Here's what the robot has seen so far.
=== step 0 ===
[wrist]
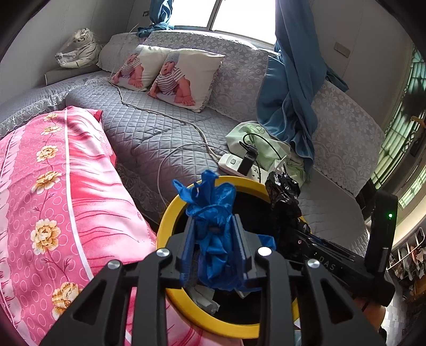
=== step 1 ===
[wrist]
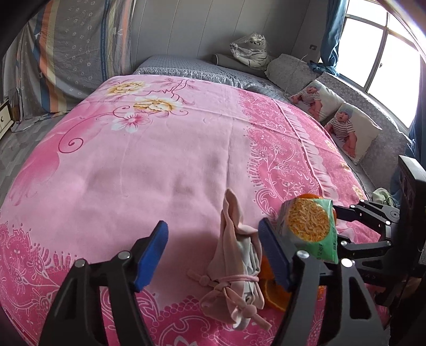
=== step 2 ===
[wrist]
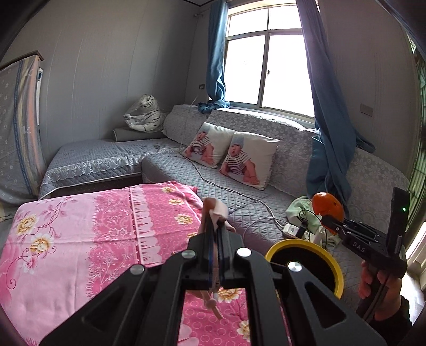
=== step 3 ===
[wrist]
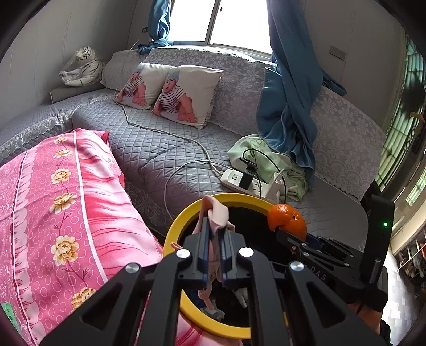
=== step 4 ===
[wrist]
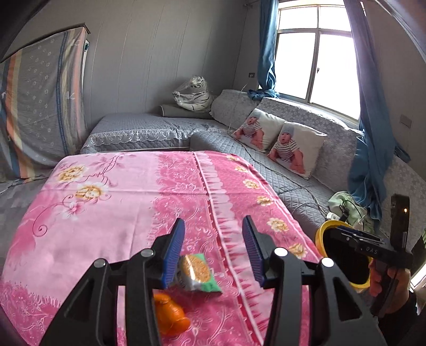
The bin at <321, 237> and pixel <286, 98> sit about 190.3 cm from each other.
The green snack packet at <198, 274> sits 19.2 cm from the camera.
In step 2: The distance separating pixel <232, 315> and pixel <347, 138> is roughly 109.4 cm.
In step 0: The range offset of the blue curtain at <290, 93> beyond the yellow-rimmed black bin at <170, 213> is 39.7 cm.
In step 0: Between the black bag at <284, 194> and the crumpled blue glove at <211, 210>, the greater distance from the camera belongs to the black bag.
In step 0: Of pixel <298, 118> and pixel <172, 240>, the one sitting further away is pixel <298, 118>.
